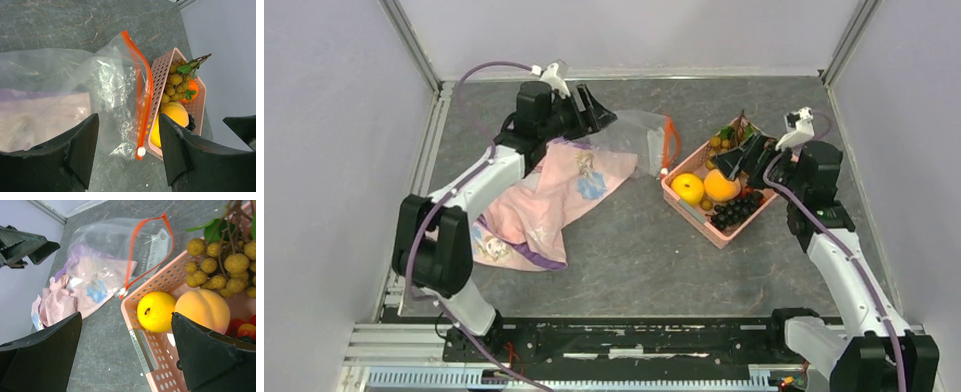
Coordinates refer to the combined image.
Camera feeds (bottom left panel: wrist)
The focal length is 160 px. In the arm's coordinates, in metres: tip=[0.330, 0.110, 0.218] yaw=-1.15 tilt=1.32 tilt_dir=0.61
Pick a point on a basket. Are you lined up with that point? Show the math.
Basket: pixel (153, 360)
Going straight down, the gripper lands at: (190, 335)
Gap right in the picture: about -0.061 m
Gap up in the picture: about -0.046 m
Picture right, in the arm's axes = (cos(yaw), sin(yaw)) = (cos(-1.15), sin(-1.15)) = (0.408, -0.913)
Picture up, in the arm's axes = (-sin(yaw), cos(yaw)) = (0.913, 0.408)
Move = gap right * picture right + gap up * picture up = -0.061 * (0.408, -0.913) + (-0.046) * (0.913, 0.408) = (-0.067, 0.037) m
Goal = tip + move = (0.330, 0.110) + (-0.067, 0.037) = (0.263, 0.147) m
Length of the move = sqrt((-0.067)^2 + 0.037^2) = 0.077 m
Lined up (within 0.02 m)? 0.077 >= 0.02, so no
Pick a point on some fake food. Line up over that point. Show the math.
Fake food: pixel (202, 310)
Going straight down, the gripper lands at: (190, 335)
Gap right in the picture: about 0.046 m
Gap up in the picture: about 0.022 m
Picture right, in the arm's axes = (cos(yaw), sin(yaw)) = (cos(-1.15), sin(-1.15)) = (0.408, -0.913)
Picture up, in the arm's axes = (-sin(yaw), cos(yaw)) = (0.913, 0.408)
Move = gap right * picture right + gap up * picture up = 0.046 * (0.408, -0.913) + 0.022 * (0.913, 0.408) = (0.039, -0.033) m
Goal = tip + move = (0.330, 0.110) + (0.039, -0.033) = (0.369, 0.077) m
Length of the move = sqrt(0.039^2 + (-0.033)^2) = 0.051 m
Lined up to begin with (within 0.02 m)? 0.051 >= 0.02, so no
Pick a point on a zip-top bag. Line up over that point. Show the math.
Zip-top bag: pixel (156, 244)
Going straight down, the gripper lands at: (190, 335)
Gap right in the picture: about -0.050 m
Gap up in the picture: about 0.238 m
Picture right, in the arm's axes = (cos(yaw), sin(yaw)) = (cos(-1.15), sin(-1.15)) = (0.408, -0.913)
Picture up, in the arm's axes = (-sin(yaw), cos(yaw)) = (0.913, 0.408)
Move = gap right * picture right + gap up * picture up = -0.050 * (0.408, -0.913) + 0.238 * (0.913, 0.408) = (0.197, 0.143) m
Goal = tip + move = (0.330, 0.110) + (0.197, 0.143) = (0.527, 0.253) m
Length of the move = sqrt(0.197^2 + 0.143^2) = 0.243 m
Lined up to begin with (within 0.02 m)? 0.243 >= 0.02, so no
